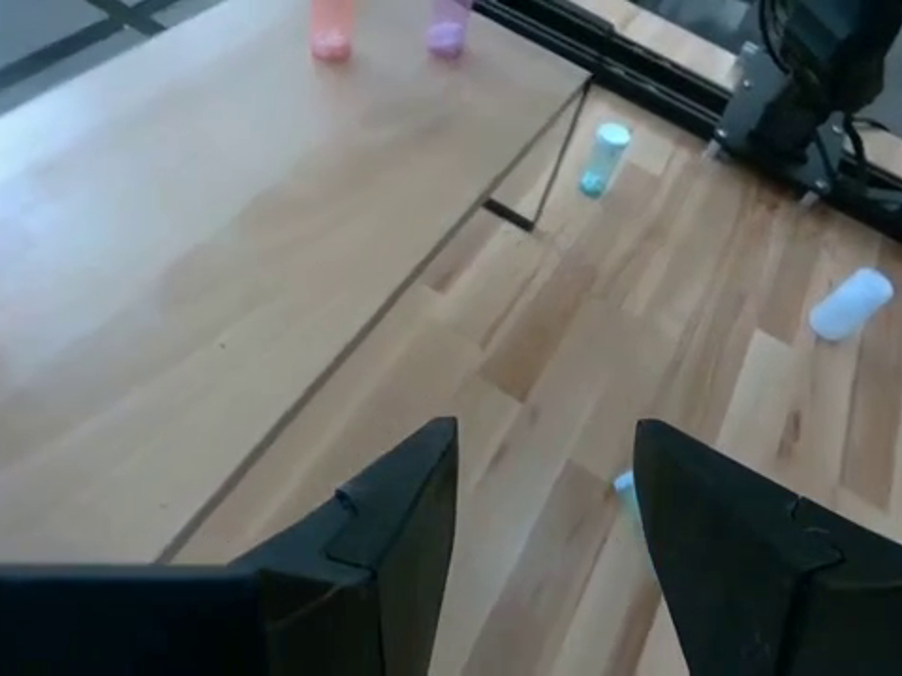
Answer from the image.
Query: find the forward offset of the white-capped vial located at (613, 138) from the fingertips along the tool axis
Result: 431 mm
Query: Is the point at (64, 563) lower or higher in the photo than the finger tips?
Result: Lower
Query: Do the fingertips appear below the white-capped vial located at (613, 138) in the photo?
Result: Yes
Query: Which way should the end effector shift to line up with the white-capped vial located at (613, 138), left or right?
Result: Right
